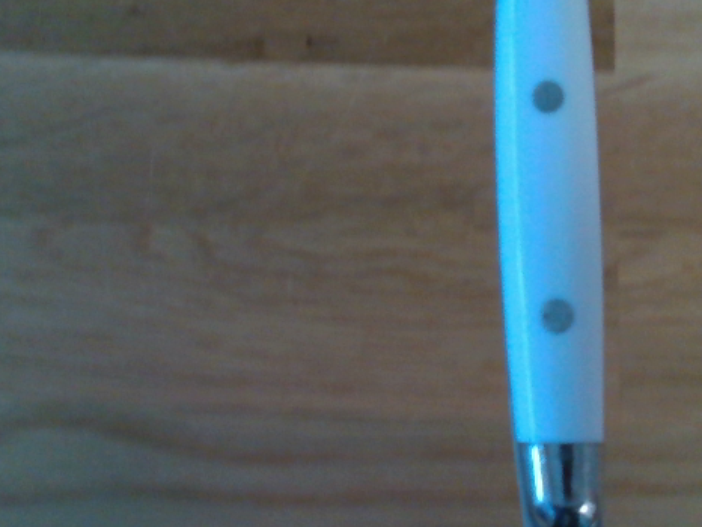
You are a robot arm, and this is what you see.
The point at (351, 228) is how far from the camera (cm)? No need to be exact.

~25 centimetres

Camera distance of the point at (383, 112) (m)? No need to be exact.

~0.25 metres

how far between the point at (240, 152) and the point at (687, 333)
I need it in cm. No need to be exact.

~13 centimetres

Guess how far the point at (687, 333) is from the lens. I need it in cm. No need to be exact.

~24 centimetres

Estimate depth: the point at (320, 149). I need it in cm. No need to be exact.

~25 centimetres

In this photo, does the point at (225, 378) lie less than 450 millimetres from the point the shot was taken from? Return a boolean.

true

